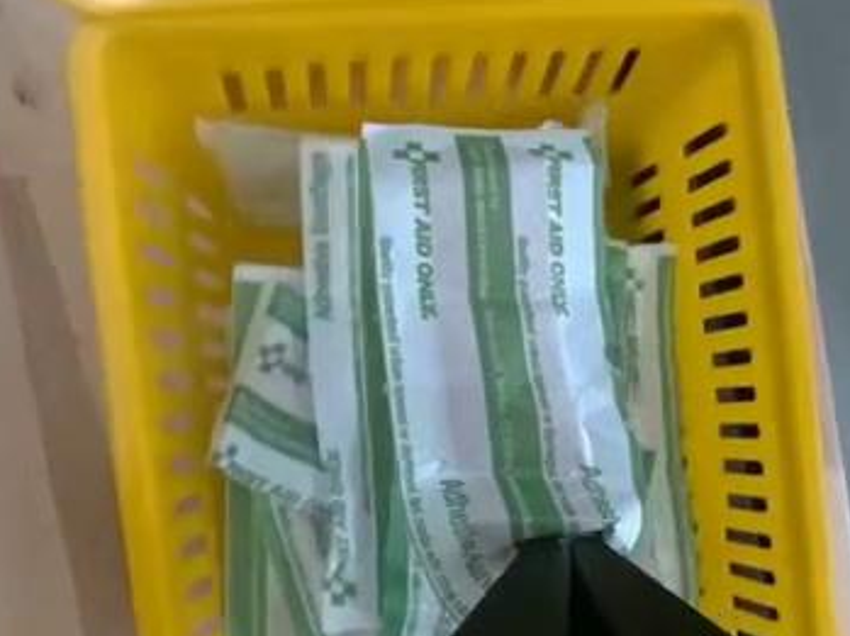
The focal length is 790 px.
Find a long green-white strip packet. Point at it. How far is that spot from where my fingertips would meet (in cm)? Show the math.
Where the fingertips would meet: pixel (576, 563), depth ≈ 10.9 cm
Long green-white strip packet: pixel (488, 196), depth ≈ 11.1 cm
Ahead = object depth − fingertip depth = 11.1 − 10.9 = 0.2 cm
Right of the fingertips ≈ -1.2 cm
Down from the fingertips ≈ -5.1 cm
Straight-line distance = √(ahead² + right² + down²) = √(0.2² + (-1.2)² + (-5.1)²) = 5.2 cm
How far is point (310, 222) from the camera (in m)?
0.136
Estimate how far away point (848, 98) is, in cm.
108.4
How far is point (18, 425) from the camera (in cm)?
16.4
